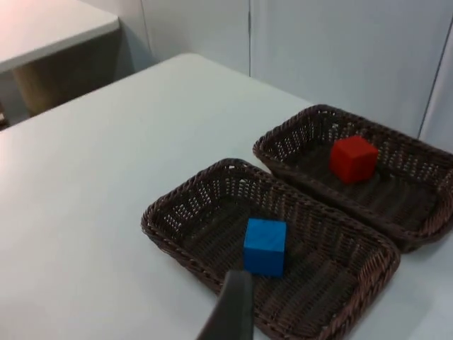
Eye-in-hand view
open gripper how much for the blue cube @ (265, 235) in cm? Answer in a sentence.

I'd estimate 4.9 cm.

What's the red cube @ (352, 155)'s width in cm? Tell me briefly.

About 6.7 cm, judging by the image.

